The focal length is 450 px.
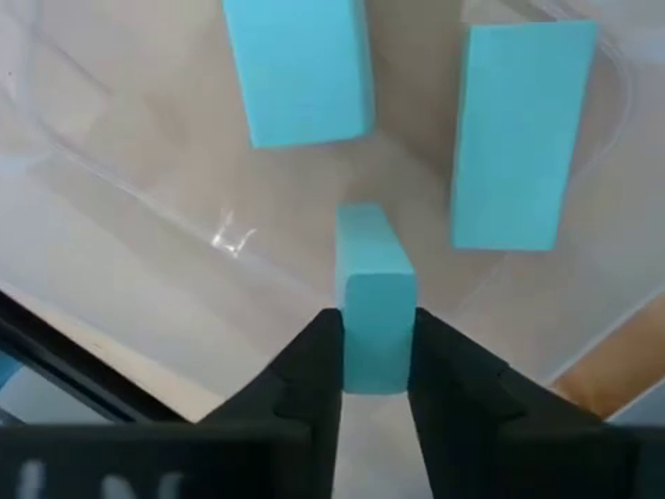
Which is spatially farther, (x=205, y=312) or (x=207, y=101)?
(x=205, y=312)

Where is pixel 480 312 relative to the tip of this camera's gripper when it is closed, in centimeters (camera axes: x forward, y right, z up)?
(5.3, 4.3, -0.5)

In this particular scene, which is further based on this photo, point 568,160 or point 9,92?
point 9,92

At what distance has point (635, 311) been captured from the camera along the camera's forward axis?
15.2cm

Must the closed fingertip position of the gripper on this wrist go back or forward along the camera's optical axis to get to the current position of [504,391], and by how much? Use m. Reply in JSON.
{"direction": "back", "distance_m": 0.045}

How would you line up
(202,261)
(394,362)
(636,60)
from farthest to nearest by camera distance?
(202,261)
(636,60)
(394,362)

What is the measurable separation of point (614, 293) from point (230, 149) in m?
0.138

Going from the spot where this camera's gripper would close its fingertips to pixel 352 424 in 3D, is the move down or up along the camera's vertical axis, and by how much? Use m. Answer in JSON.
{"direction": "down", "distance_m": 0.060}

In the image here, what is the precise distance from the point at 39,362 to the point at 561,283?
22.4cm

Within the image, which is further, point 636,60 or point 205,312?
point 205,312

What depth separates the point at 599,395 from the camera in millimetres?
171

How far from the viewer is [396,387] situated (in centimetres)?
9.9

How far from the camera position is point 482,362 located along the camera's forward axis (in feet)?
0.245

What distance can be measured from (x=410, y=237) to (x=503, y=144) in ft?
0.168

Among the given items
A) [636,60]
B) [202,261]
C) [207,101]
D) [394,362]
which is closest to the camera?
[394,362]

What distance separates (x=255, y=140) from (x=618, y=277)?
0.125 m

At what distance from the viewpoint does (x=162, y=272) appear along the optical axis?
0.180m

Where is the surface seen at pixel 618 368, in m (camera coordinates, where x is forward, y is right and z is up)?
(0.163, 0.105, -0.044)

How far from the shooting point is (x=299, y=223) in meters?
0.159

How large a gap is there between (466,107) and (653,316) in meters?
0.106

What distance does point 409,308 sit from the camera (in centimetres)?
9.4

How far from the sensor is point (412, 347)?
0.093m

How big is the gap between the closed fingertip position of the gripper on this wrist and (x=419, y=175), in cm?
5.6

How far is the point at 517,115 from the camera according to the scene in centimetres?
10.7

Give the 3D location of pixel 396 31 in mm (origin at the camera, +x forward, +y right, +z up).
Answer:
(126, 18, 62)

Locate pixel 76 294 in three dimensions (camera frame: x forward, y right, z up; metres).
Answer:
(0.194, -0.111, -0.020)

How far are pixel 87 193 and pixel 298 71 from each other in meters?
0.110
